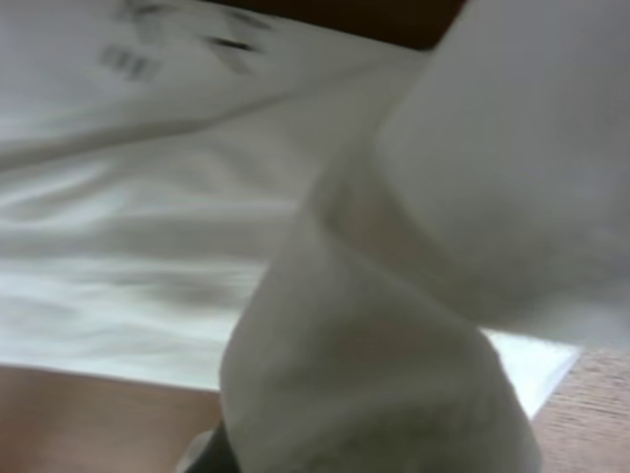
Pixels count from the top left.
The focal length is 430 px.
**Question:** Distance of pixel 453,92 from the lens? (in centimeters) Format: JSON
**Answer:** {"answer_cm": 13.6}

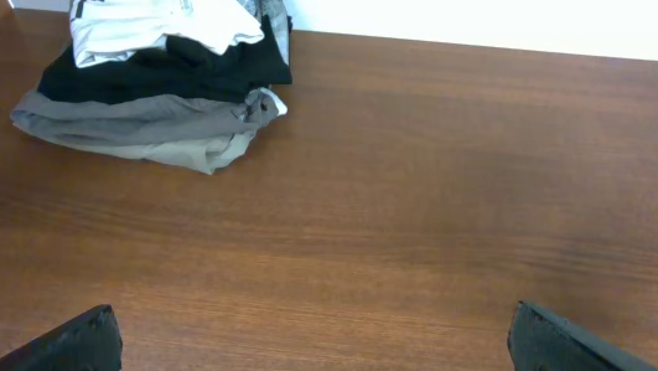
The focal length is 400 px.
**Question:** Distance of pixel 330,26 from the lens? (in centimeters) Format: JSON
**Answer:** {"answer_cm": 66.2}

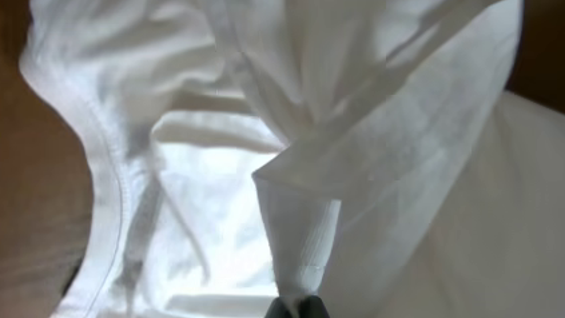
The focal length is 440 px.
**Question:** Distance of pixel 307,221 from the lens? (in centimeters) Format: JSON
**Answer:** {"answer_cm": 10.2}

